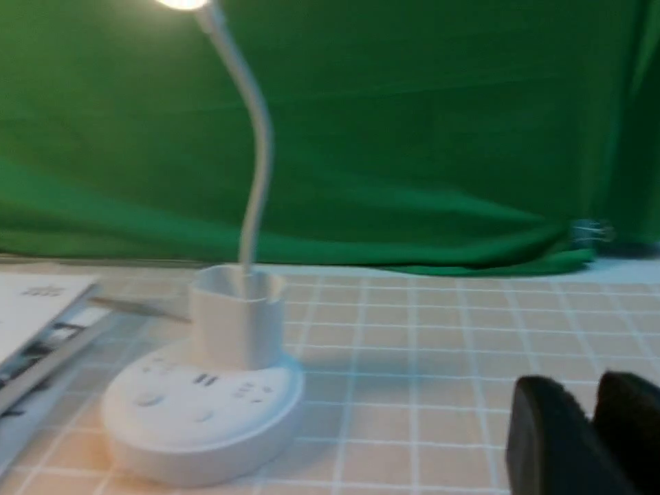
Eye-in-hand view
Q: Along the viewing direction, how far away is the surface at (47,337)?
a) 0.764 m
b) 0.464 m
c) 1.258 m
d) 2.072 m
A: b
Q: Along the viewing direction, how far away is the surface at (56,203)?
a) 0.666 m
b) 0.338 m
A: a
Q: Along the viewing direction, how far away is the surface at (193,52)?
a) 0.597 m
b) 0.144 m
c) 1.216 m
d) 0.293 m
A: a
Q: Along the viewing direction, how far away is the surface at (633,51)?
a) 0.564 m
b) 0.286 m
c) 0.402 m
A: a
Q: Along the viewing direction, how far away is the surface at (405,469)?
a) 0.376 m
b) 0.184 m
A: a
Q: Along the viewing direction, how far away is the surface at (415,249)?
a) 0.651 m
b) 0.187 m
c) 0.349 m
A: a
